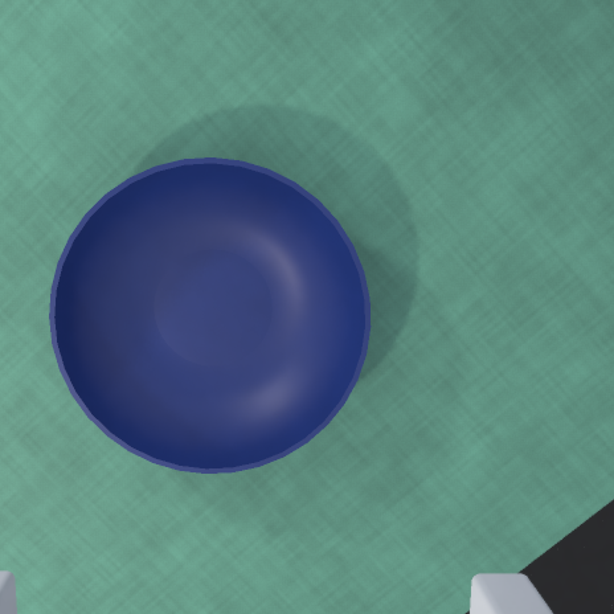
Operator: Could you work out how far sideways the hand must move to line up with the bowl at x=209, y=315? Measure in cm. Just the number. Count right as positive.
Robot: -1.9
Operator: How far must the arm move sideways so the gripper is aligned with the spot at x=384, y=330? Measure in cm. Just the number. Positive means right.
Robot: 8.5
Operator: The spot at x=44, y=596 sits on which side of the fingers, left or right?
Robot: left
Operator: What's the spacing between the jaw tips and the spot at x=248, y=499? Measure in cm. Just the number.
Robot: 33.6
